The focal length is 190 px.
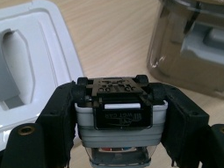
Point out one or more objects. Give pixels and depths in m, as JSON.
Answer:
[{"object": "small toy car", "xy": [116, 115], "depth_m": 0.079}]

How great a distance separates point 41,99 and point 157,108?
17.2 centimetres

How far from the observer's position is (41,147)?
60 mm

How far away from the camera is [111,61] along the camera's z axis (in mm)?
270

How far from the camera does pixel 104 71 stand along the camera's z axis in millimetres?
261

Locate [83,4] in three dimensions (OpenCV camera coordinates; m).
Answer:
(-0.050, -0.136, 0.326)

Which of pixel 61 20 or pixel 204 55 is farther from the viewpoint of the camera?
pixel 61 20

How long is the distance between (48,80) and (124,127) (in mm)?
179

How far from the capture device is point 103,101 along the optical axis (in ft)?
0.268

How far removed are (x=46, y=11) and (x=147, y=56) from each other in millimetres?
178

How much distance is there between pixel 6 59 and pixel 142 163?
237mm

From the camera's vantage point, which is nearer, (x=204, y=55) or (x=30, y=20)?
(x=204, y=55)

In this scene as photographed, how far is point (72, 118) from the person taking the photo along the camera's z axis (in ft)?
0.287

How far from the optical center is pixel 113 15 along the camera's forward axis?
1.037 feet

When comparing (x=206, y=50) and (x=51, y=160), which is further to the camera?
(x=206, y=50)

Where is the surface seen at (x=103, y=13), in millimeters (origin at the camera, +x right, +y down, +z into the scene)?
(-15, -115, 316)

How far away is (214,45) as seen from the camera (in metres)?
0.137

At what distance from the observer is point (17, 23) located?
0.287m
